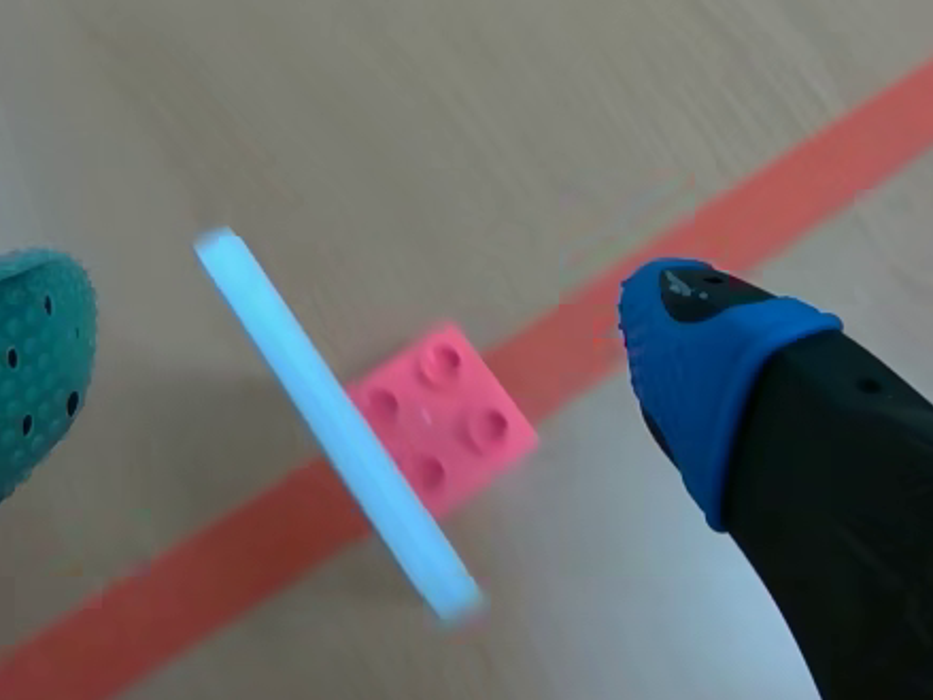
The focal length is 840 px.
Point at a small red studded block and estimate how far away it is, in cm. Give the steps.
Position in the image: (445, 418)
Edges: (401, 353), (488, 481)
Size in the image = √((488 − 401)² + (481 − 353)²) = 155 px
True size ≈ 3.4 cm
Distance from the camera = focal length × true size ÷ size in the image = 840 × 3.4 ÷ 155 = 18.4 cm
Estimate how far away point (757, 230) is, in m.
0.205
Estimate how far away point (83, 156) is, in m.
0.211
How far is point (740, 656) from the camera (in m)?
0.171
